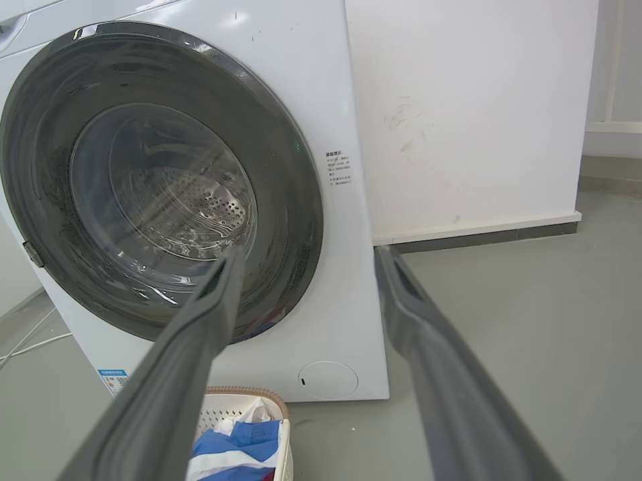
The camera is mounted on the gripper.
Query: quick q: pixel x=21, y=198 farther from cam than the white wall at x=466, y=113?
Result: No
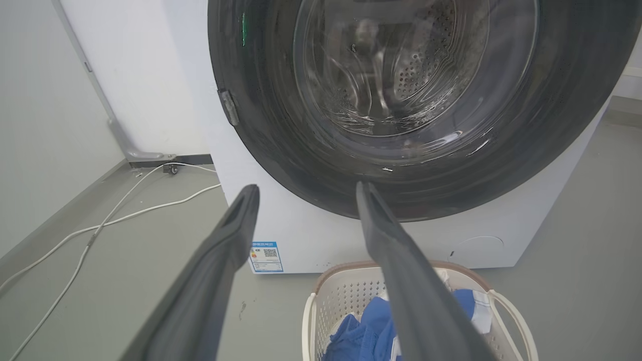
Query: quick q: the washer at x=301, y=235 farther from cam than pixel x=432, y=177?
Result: Yes
